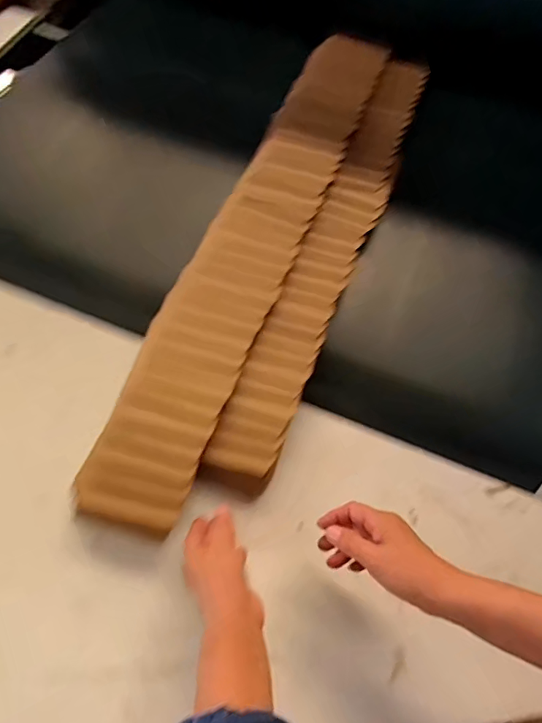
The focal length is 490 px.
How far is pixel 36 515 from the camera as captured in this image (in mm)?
570

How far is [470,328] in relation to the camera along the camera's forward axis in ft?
2.298

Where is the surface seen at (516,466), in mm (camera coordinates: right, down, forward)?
(327, 140, 658)

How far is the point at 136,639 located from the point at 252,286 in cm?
43.4

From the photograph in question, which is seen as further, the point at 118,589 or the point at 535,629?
the point at 118,589

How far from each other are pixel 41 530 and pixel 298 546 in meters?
0.299

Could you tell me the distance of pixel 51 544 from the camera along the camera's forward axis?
562 millimetres

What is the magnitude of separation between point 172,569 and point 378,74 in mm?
881

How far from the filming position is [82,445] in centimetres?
60.2

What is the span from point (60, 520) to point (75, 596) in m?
0.084

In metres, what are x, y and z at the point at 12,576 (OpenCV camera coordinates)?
(-0.291, 0.242, 0.554)

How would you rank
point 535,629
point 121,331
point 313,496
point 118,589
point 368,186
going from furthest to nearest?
point 368,186, point 121,331, point 313,496, point 118,589, point 535,629

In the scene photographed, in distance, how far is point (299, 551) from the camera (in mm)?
588

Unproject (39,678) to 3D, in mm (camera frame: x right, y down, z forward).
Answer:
(-247, 338, 527)

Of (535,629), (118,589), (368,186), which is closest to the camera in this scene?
(535,629)

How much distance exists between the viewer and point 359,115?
0.829 meters

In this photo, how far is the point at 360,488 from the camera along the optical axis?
62.2 cm

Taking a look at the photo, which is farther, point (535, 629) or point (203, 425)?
point (203, 425)

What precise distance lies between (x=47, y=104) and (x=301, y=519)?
890mm

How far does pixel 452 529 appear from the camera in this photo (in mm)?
613

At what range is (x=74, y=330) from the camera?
666 millimetres

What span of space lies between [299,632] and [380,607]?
0.096 m
